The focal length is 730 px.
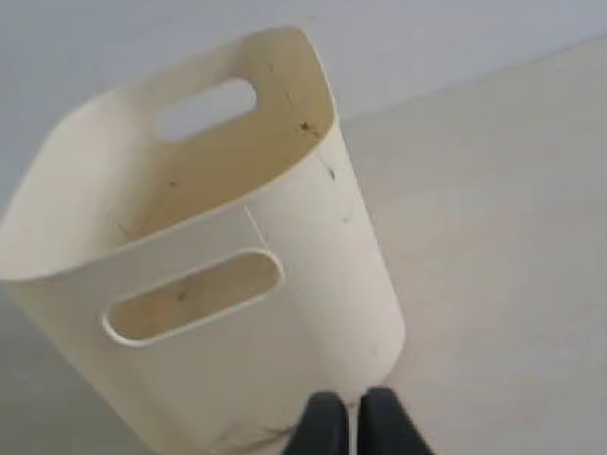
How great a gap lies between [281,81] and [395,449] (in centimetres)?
44.2

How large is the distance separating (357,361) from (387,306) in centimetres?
3.3

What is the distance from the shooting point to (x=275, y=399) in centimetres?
36.8

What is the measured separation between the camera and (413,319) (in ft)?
1.376

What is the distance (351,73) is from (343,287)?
0.359m

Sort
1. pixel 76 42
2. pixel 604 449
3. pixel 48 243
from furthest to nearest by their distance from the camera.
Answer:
pixel 76 42 > pixel 48 243 > pixel 604 449

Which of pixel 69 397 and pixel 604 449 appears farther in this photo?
pixel 69 397

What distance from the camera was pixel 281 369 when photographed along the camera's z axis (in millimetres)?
358

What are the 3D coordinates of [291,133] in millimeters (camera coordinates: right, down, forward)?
(-9, -69, 545)

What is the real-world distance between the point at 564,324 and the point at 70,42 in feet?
1.618

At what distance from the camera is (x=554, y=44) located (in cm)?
63.8

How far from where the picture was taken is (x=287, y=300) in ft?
1.097

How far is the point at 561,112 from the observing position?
552 mm

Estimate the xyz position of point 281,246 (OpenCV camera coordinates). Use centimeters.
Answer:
(-1.0, 0.8, 31.7)

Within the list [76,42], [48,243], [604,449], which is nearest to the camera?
[604,449]

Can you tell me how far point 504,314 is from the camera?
39.4 cm

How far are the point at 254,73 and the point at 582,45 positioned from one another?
30.6cm

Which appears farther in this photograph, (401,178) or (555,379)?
(401,178)

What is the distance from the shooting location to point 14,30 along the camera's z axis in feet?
2.168

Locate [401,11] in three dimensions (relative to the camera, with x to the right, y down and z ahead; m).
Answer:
(0.084, -0.185, 0.630)

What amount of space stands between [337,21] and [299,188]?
370mm

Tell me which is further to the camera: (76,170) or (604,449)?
(76,170)

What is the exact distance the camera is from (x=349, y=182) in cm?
33.7
